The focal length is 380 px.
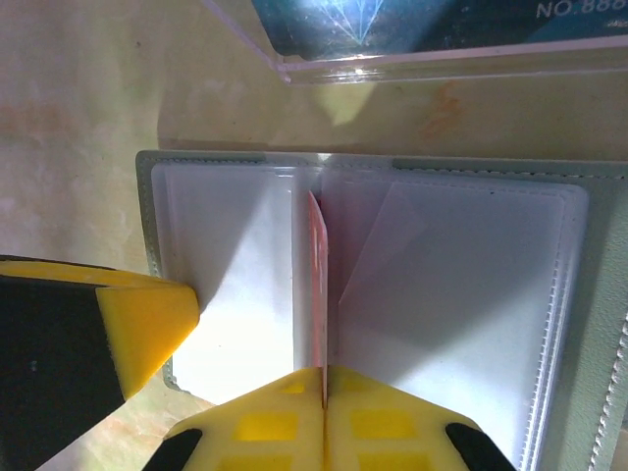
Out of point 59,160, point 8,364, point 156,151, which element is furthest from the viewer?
point 59,160

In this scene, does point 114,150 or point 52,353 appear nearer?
point 52,353

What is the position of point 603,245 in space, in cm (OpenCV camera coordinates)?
(6.2, 0.2, 8.2)

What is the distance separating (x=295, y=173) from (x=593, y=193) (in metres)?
0.074

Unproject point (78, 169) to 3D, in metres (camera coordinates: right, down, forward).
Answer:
(-0.112, -0.031, 0.178)

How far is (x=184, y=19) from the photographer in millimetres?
129

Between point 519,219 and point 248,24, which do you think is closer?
point 519,219

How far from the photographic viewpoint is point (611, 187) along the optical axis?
0.268ft

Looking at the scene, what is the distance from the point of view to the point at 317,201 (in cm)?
11.3

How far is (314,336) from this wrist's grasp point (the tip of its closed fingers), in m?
0.029

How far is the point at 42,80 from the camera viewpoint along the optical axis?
17.6 centimetres

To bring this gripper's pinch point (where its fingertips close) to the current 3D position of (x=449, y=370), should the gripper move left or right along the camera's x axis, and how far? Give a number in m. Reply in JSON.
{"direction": "right", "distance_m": 0.034}

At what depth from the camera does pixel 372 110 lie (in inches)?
4.12

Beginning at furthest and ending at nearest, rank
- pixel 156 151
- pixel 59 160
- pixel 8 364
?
pixel 59 160 → pixel 156 151 → pixel 8 364

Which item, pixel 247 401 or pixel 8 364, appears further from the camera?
pixel 8 364

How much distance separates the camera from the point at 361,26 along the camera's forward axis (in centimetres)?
8.6

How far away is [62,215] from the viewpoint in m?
0.194

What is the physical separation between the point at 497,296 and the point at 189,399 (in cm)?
14.6

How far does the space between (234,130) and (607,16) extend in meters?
0.101

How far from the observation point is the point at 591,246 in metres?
0.082

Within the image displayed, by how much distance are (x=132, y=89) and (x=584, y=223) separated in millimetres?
156

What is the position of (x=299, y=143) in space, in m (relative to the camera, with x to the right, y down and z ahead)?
(-0.005, -0.029, 0.118)

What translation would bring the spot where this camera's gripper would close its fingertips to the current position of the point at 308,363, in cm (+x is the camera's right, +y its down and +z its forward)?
(-0.4, 0.6, 3.4)

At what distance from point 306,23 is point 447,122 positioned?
0.138ft

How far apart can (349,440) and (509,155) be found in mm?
73

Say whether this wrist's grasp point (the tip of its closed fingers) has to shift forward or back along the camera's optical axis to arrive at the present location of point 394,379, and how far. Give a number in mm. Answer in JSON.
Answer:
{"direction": "forward", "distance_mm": 20}

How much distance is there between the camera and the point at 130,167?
0.160m
